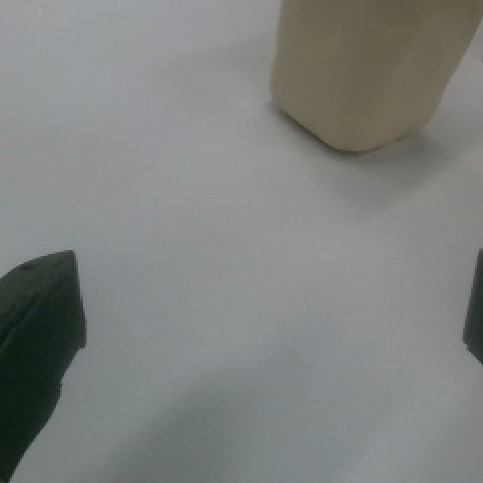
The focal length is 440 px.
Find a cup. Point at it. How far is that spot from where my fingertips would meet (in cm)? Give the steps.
Where the fingertips would meet: at (269, 270), depth ≈ 11.4 cm
Cup: at (367, 65), depth ≈ 20.1 cm
Ahead = object depth - fingertip depth = 20.1 - 11.4 = 8.7 cm
Right of the fingertips ≈ 5.3 cm
Down from the fingertips ≈ -8.9 cm
Straight-line distance = √(ahead² + right² + down²) = √(8.7² + 5.3² + (-8.9)²) = 13.5 cm
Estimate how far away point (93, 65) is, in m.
0.288
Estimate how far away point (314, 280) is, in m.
0.185
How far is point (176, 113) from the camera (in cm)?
25.9
